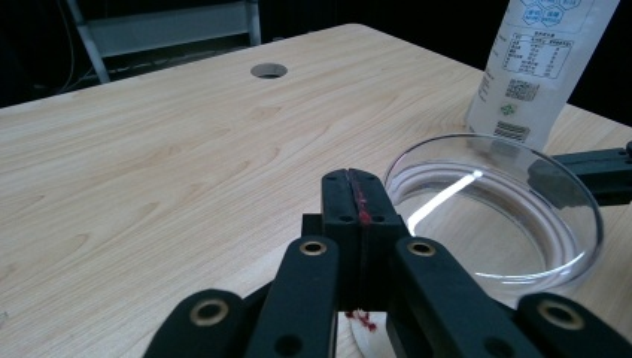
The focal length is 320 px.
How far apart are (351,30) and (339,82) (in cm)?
20.2

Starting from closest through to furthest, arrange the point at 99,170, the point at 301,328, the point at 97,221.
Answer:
the point at 301,328 → the point at 97,221 → the point at 99,170

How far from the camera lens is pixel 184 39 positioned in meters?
1.484

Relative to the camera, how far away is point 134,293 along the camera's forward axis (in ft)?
0.657

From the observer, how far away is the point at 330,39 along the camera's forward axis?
1.739 ft

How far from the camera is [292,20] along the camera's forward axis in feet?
6.708

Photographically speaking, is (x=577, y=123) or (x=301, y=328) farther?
(x=577, y=123)

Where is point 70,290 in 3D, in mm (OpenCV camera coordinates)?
(-153, 69, 200)

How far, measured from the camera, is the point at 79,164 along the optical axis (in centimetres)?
28.3

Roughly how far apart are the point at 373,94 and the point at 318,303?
37.2 cm

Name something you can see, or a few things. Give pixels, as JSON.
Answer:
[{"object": "clear lid", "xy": [495, 217]}]

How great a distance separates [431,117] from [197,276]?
0.957 feet

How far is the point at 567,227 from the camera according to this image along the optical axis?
11.5 centimetres

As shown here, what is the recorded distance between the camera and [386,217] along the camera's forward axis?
0.269 feet

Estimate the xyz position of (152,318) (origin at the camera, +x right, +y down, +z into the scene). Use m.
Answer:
(-0.096, 0.082, 0.189)

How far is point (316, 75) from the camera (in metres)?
0.431

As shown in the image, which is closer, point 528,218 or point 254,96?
point 528,218

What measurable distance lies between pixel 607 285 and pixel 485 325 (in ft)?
0.794
